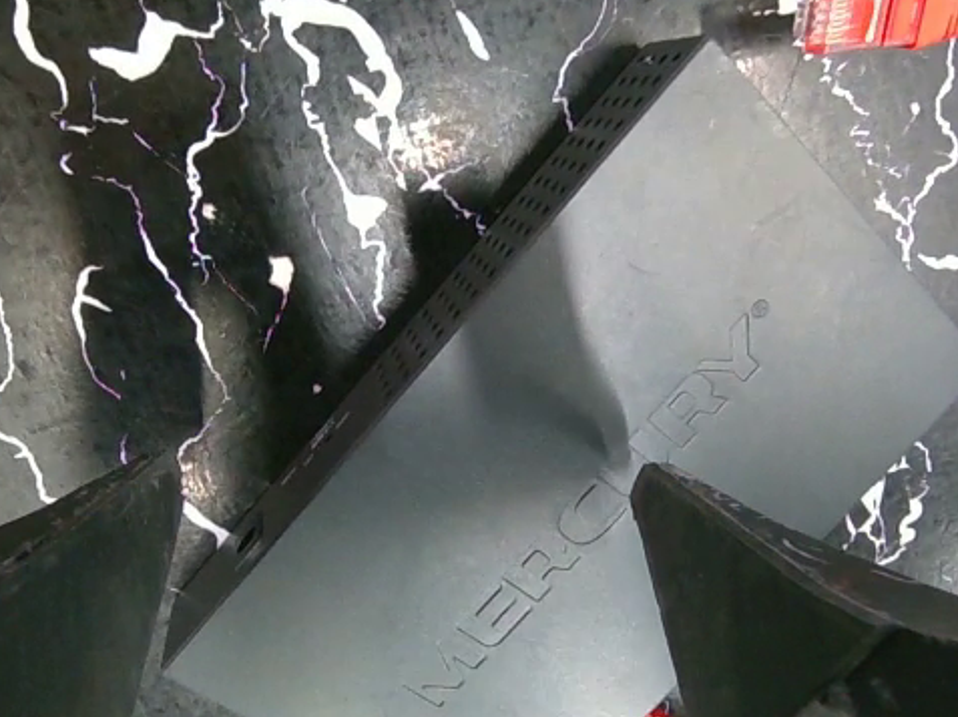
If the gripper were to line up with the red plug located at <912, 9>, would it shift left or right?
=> right
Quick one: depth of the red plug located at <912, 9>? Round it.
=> roughly 6 inches
